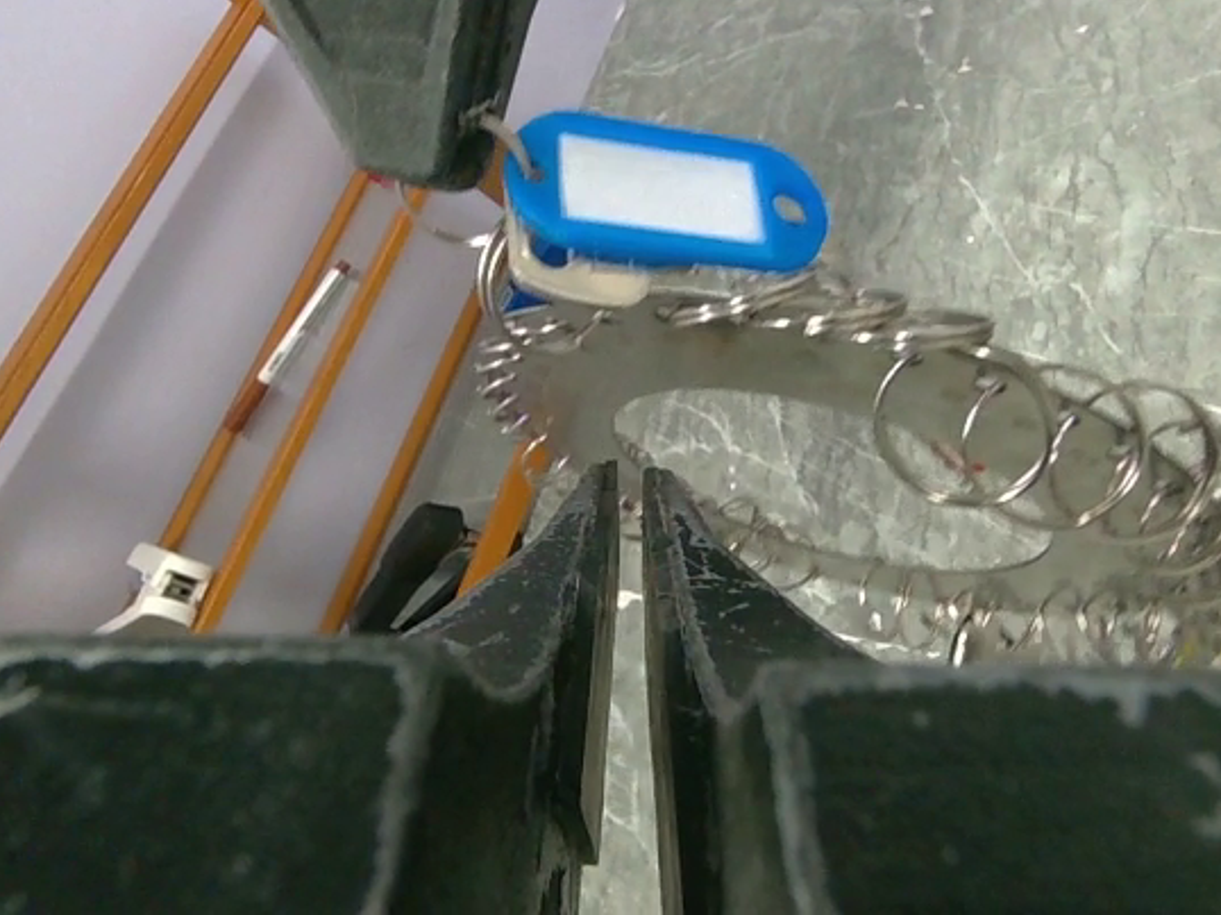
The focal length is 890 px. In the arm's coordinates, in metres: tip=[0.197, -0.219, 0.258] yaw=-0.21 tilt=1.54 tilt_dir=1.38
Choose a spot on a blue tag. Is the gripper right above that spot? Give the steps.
Blue tag: at (622, 189)
Where the gripper would land: (1139, 783)
Error right in the image ~ 0.030 m (measured in the arm's xy plane; from this camera angle, the point appears left of the landing spot)
Error up in the image ~ 0.017 m
Image right, in the arm's axes = (cos(yaw), sin(yaw)) = (cos(-0.21), sin(-0.21)) = (0.978, -0.208)
Image up, in the arm's axes = (-sin(yaw), cos(yaw)) = (0.208, 0.978)
Move = error right * image right + error up * image up = 0.030 * (0.978, -0.208) + 0.017 * (0.208, 0.978) = (0.033, 0.010) m
Goal = tip + move = (0.197, -0.219) + (0.033, 0.010) = (0.230, -0.209) m
Distance to move = sqrt(0.033**2 + 0.010**2) = 0.034 m
Lined up (within 0.02 m)? 0.034 >= 0.02, so no
